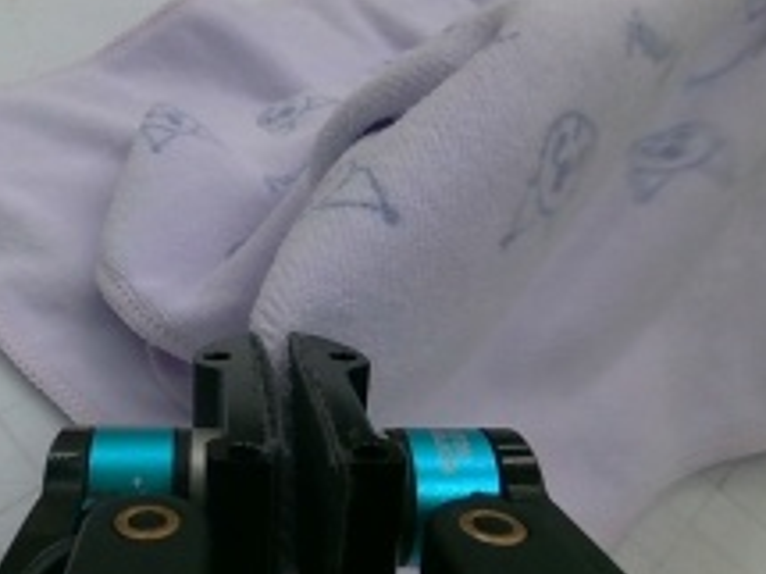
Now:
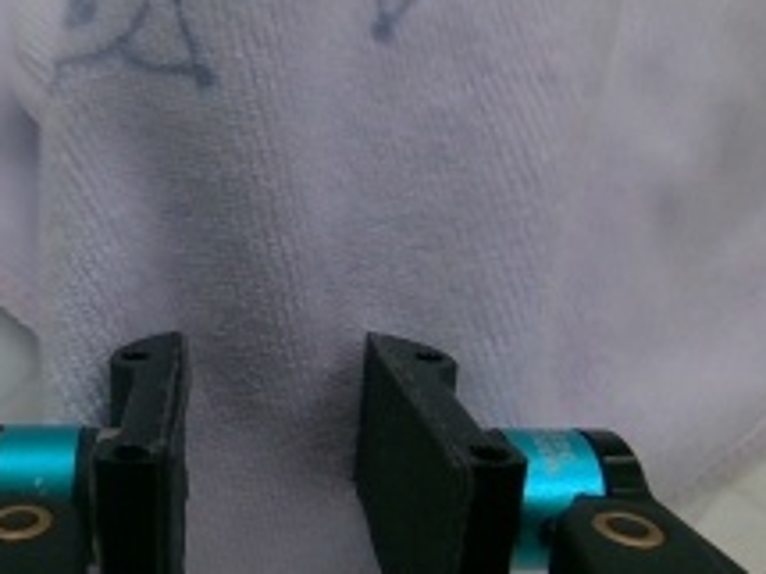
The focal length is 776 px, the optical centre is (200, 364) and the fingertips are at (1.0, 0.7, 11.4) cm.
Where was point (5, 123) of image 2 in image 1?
[84, 300]
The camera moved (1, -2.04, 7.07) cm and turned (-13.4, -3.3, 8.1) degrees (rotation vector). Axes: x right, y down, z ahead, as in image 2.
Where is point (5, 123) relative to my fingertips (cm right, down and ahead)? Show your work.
Same point in image 1: (84, 300)
Lens distortion: small
Corrected for the turn = (84, 300) rotated by (13.4, 3.3, -8.1) degrees = (104, 127)
Shift in x = 104 - 5 = 99 px
Pixels from centre = 104 - 200 = -96 px
Depth = (focal length * move right - pixels from centre * move ahead) / shift = (776 * 1 - (-96) * 7.07) / 99 = (776 - (-678.72)) / 99 = 1454.72 / 99 = 14.7 cm
Right of the camera = (x - centre x) * depth / focal length = (5 - 200) * 14.7 / 776 = -3.7 cm
Down from the camera = (y - centre y) * depth / focal length = (123 - 364) * 14.7 / 776 = -4.6 cm
From the fingertips = (right, down, depth) - fingertips = (-3.7, -4.6, 14.7) - (1.0, 0.7, 11.4) = (-4.7, -5.3, 3.3) cm
Between the fingers? no
